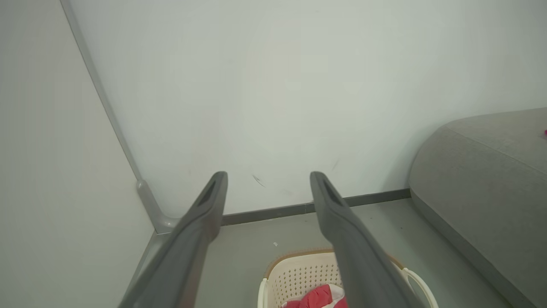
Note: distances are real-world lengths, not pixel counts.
The segment joining point x=310, y=220 and point x=355, y=179 has a length of 8.2 inches.
Of point x=295, y=164 and point x=48, y=173, the more distant from the viewpoint is point x=295, y=164.
The distance from point x=161, y=202 to point x=48, y=173 is 13.8 inches.
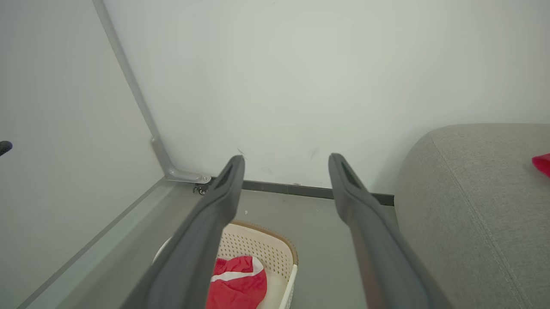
The segment joining point x=310, y=111 and point x=391, y=127 has a length of 8.2 inches.
Of point x=482, y=51 and point x=310, y=111, the more distant from the viewpoint is point x=310, y=111.
The distance from point x=47, y=86 to point x=482, y=51 is 37.9 inches.
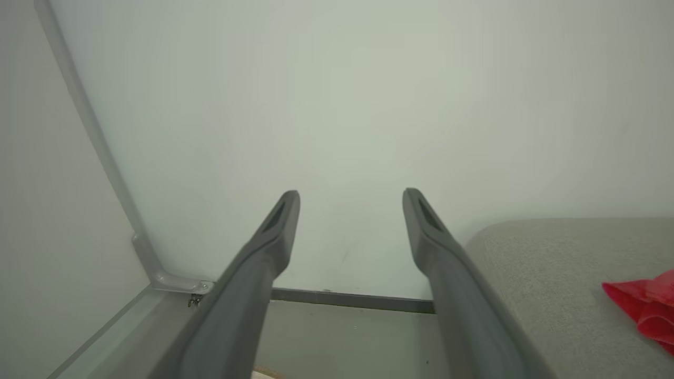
The segment joining point x=192, y=282 and point x=73, y=280 has a length of 10.6 inches.
Of point x=324, y=96 and point x=610, y=239, the more distant from the viewpoint is point x=324, y=96.
The distance from point x=195, y=285 to point x=324, y=96 is 25.7 inches.
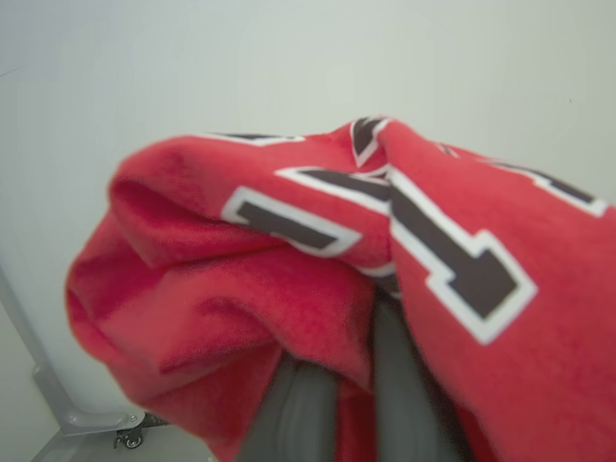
The segment joining point x=11, y=25 and point x=3, y=321 has a length of 22.8 inches.
Of point x=195, y=83 and point x=453, y=20, the more distant from the viewpoint is point x=195, y=83.
The distance from point x=195, y=83 to point x=586, y=100 is 26.0 inches.
